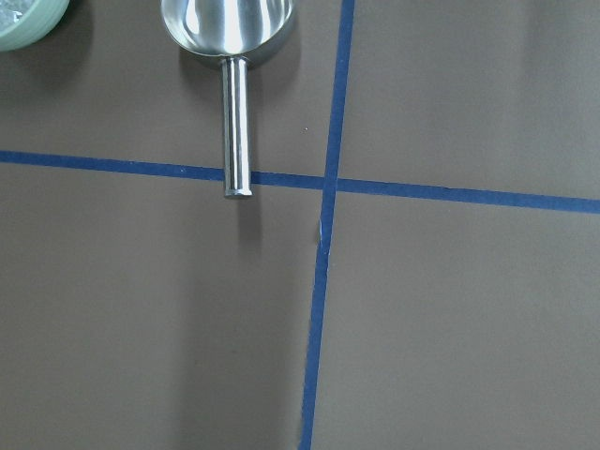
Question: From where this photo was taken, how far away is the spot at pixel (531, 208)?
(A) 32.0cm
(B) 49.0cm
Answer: (A)

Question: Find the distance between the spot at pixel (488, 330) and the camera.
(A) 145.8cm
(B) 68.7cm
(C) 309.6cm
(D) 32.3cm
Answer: (D)

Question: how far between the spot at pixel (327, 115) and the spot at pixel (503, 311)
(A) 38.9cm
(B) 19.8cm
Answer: (B)

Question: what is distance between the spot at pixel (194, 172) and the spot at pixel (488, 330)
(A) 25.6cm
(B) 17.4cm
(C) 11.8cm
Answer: (A)

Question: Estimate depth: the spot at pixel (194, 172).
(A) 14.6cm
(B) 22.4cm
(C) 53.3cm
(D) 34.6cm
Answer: (D)

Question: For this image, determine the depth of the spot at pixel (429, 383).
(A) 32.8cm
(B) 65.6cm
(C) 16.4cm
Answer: (A)

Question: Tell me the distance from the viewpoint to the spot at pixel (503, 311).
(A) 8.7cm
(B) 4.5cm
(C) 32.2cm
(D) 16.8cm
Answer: (C)

